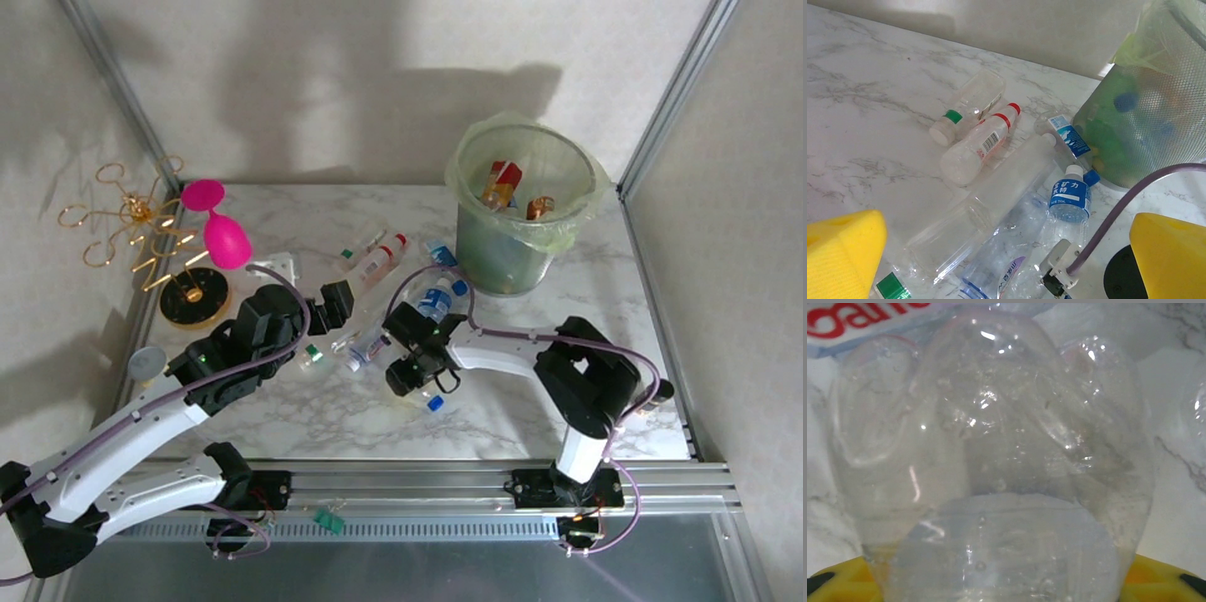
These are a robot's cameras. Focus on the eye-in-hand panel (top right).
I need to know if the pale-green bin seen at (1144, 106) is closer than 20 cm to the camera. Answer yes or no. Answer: no
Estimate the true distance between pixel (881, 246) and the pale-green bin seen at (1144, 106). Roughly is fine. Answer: I get 38 cm.
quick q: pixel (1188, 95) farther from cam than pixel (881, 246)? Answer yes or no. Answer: yes
